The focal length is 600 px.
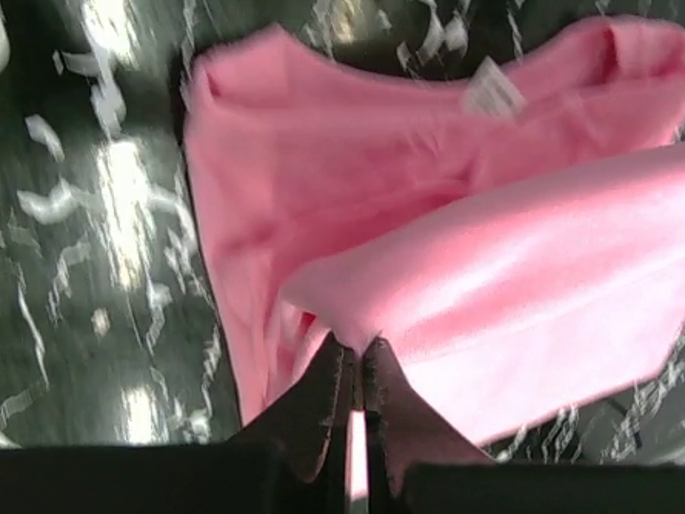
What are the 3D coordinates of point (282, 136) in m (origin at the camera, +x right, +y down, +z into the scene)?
(-0.020, -0.040, 0.201)

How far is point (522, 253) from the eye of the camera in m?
0.163

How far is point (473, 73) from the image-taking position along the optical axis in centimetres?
23.9

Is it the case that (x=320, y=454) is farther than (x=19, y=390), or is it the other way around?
(x=19, y=390)

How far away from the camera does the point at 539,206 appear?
0.158 metres

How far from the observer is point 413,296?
0.146 m

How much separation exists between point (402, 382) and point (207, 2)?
13.3 centimetres

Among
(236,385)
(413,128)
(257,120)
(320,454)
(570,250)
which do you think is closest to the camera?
(320,454)

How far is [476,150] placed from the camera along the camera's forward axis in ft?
0.787

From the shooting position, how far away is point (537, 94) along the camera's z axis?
253 millimetres

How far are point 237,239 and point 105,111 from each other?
60 millimetres

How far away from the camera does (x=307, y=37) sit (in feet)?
0.654

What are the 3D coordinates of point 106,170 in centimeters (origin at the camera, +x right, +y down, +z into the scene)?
(-7.3, -2.7, 19.0)

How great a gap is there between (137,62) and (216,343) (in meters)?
0.114

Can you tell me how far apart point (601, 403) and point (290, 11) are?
39.8 cm

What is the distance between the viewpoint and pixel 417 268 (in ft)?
0.477

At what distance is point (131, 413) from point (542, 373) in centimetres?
16.2

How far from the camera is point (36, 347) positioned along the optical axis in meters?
0.207

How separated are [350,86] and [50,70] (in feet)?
0.308

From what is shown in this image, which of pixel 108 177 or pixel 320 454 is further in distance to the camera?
pixel 108 177

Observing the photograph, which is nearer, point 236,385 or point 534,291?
point 534,291

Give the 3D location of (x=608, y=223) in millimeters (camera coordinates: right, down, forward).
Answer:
(80, -10, 176)

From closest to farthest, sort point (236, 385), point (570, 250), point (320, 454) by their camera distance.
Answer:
point (320, 454)
point (570, 250)
point (236, 385)
